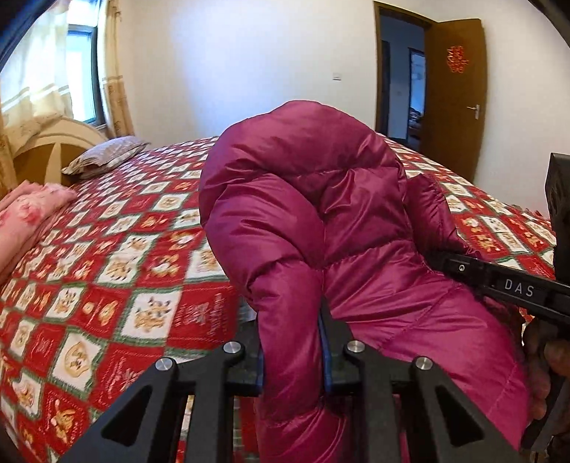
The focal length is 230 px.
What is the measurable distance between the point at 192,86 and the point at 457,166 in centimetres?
287.9

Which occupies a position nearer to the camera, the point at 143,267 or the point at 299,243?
the point at 299,243

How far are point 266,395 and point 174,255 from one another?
12.40 inches

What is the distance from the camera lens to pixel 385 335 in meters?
0.101

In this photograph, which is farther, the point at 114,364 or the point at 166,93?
the point at 166,93

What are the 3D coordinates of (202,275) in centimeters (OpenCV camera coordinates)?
(-11.3, 5.9, 29.2)

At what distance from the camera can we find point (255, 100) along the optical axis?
6.433 feet

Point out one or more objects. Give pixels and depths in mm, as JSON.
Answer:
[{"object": "puffy magenta jacket", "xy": [326, 219], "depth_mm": 142}, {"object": "bed", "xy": [122, 270], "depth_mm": 301}]

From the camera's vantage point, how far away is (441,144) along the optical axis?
208.5 cm

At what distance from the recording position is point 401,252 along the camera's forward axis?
14.1 centimetres

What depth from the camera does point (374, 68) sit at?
1.813m

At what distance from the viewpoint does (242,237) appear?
109mm

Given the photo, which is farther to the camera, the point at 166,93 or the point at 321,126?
the point at 166,93

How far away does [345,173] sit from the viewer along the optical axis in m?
0.151

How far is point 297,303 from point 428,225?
139 millimetres

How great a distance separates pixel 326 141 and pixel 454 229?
0.126m

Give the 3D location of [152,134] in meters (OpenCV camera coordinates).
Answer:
(-1.407, -1.045, 1.970)

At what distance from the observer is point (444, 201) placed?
162mm
